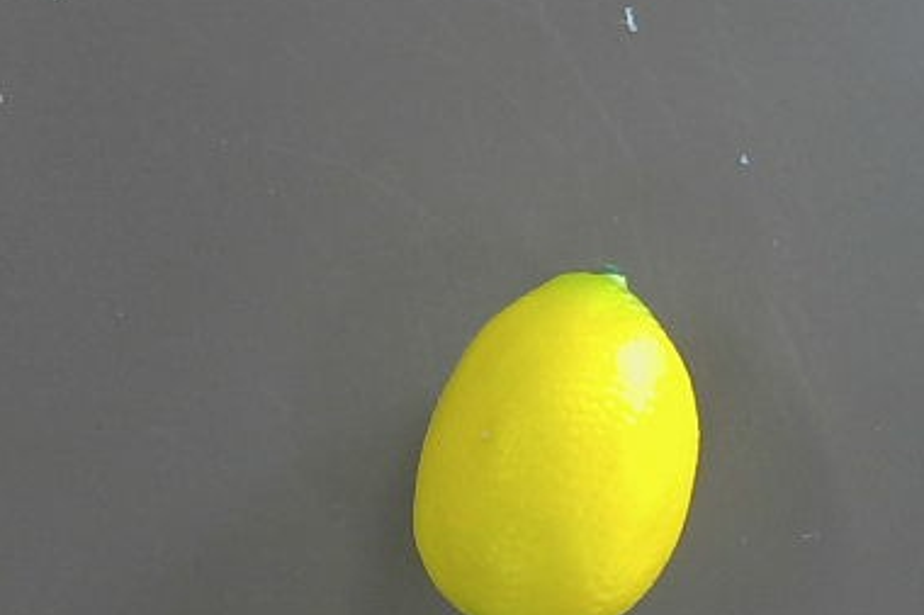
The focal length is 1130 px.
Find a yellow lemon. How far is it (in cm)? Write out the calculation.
Location: (560, 448)
Edge pixels: (438, 585), (674, 350)
Apparent span = √((674 - 438)² + (585 - 350)²) = 333 px
True span ≈ 7.7 cm
Depth = focal length · true span / apparent span = 1130 · 7.7 / 333 = 26.1 cm
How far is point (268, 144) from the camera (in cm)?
31.1
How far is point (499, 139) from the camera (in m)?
0.32
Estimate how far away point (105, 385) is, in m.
0.30
